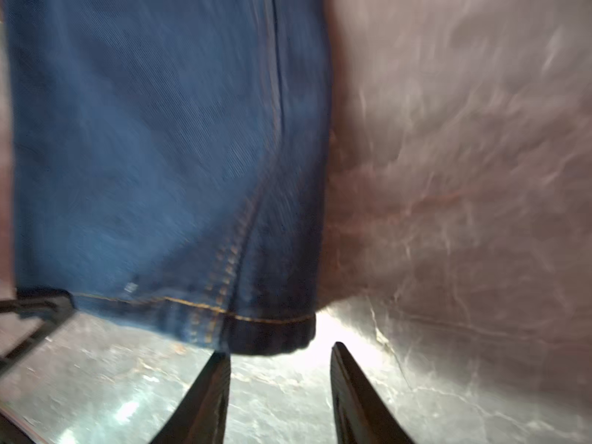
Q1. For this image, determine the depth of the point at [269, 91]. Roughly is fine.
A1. roughly 11cm

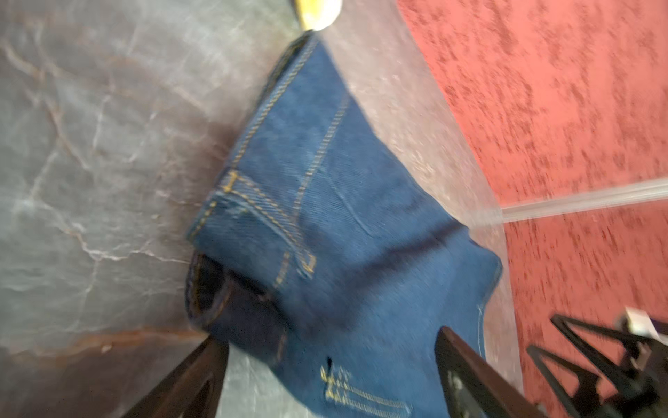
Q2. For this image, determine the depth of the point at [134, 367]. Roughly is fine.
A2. roughly 9cm

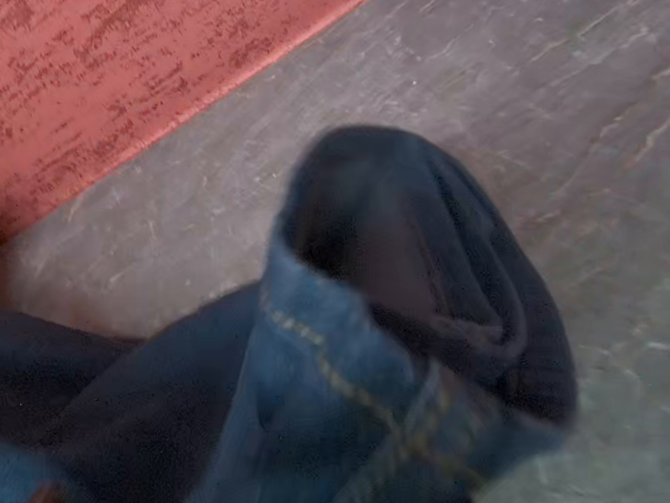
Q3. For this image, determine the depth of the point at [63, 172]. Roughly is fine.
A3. roughly 59cm

